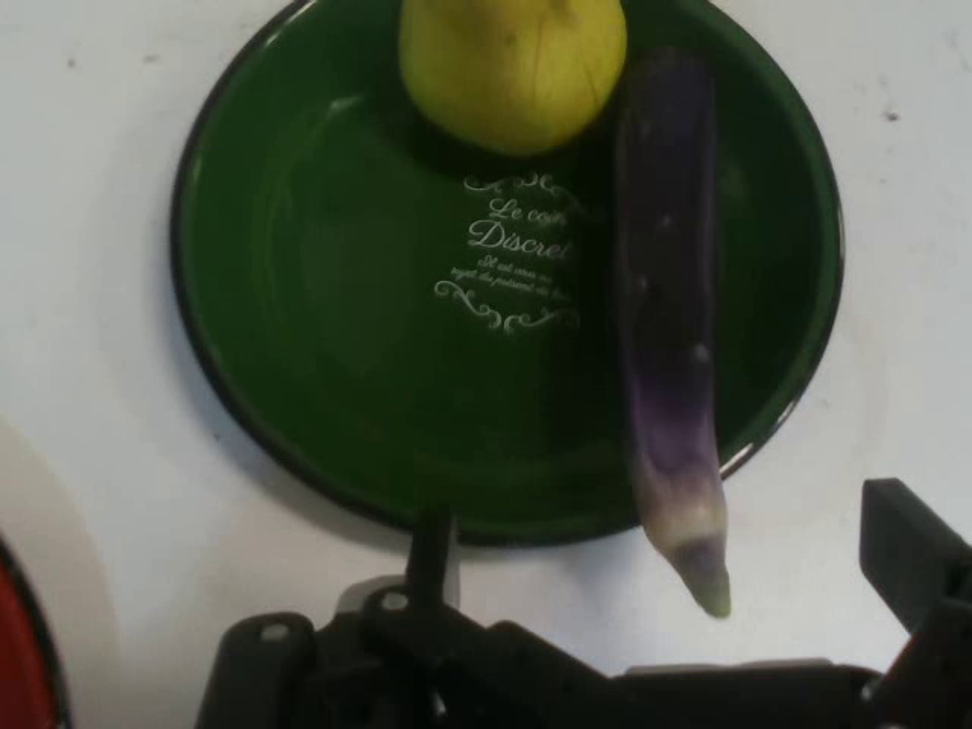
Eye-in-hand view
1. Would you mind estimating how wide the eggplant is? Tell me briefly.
The real-world width of the eggplant is close to 2.7cm.
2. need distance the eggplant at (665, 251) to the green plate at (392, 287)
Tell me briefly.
The distance separating the eggplant at (665, 251) and the green plate at (392, 287) is roughly 9.9cm.
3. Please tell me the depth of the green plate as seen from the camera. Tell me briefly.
Looking through the camera, the green plate is about 32.8cm away.
